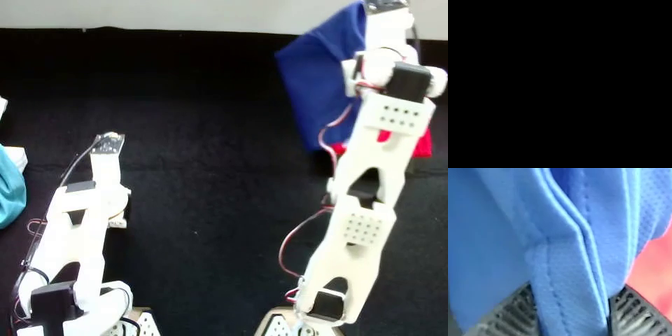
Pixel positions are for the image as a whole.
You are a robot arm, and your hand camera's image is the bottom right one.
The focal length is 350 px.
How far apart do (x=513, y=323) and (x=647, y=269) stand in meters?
0.210

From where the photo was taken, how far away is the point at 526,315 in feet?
0.353

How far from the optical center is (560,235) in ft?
0.333

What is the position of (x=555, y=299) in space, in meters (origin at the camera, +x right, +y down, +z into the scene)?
(-0.001, 0.014, 0.107)

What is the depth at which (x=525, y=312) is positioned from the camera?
0.109 m

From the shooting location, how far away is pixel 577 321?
0.110m

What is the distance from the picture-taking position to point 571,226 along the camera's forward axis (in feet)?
0.326

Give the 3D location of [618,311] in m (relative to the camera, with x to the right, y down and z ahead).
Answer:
(0.018, 0.018, 0.107)

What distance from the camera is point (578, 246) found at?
0.101 m

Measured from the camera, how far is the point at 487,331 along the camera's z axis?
0.327 ft

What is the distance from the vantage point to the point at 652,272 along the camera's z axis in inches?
11.62

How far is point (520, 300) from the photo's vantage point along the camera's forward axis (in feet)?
0.373

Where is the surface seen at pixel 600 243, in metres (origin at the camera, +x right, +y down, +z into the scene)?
(0.013, -0.003, 0.109)
